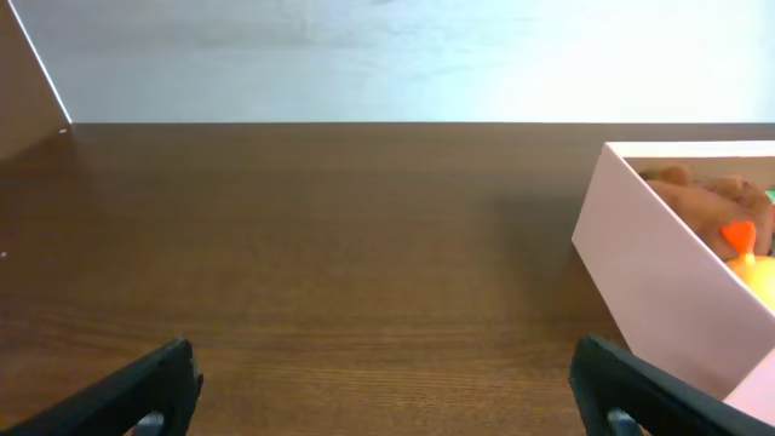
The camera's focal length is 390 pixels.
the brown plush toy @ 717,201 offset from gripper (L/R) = Right by 23 cm
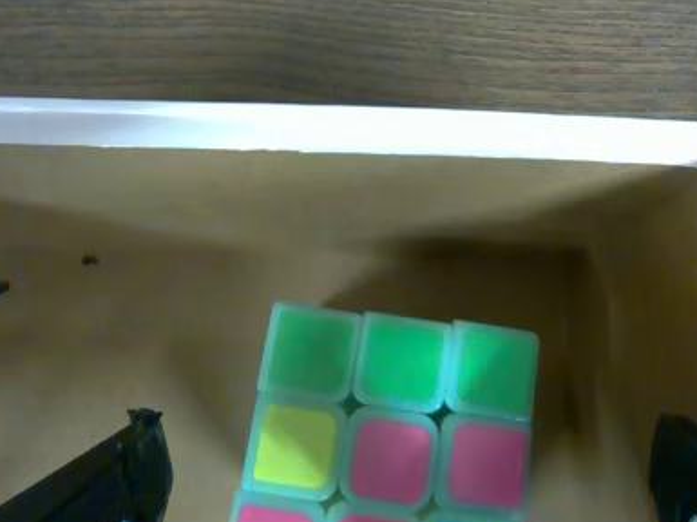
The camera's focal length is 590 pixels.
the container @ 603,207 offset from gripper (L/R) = Right by 4 cm
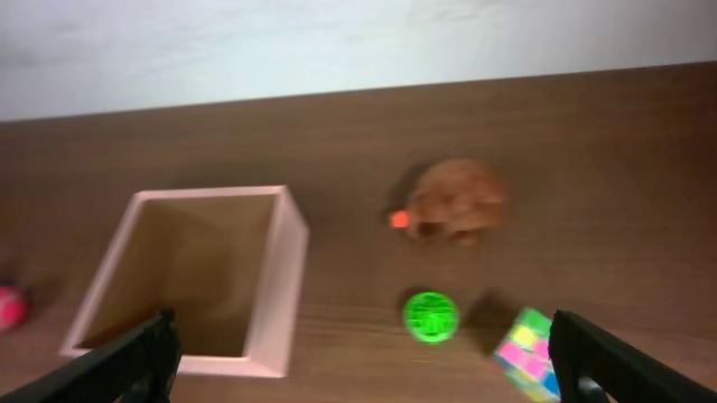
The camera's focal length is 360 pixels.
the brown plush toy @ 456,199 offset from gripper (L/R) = Right by 11 cm
